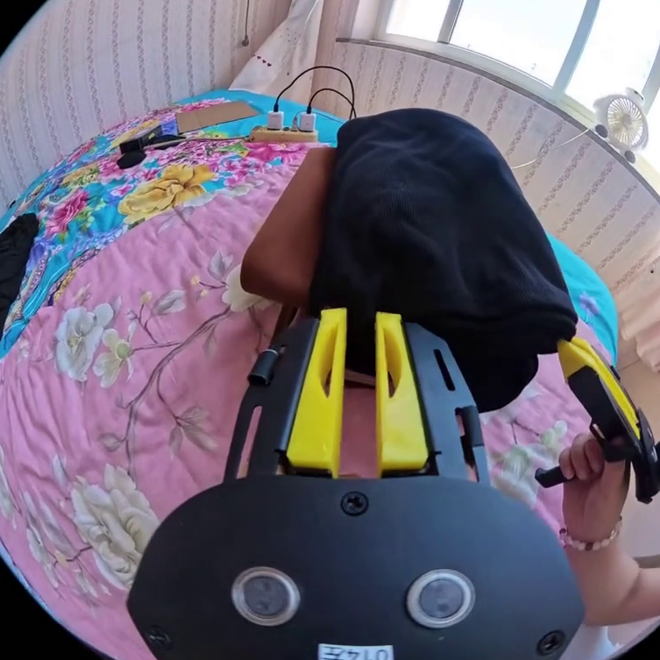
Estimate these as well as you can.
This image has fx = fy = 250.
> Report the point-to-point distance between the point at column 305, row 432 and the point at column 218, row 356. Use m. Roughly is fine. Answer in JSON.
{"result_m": 0.23}
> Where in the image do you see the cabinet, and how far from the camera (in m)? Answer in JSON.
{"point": null, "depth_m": null}
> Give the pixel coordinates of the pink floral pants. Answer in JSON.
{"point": null}
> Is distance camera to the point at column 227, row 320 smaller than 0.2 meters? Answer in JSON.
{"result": false}
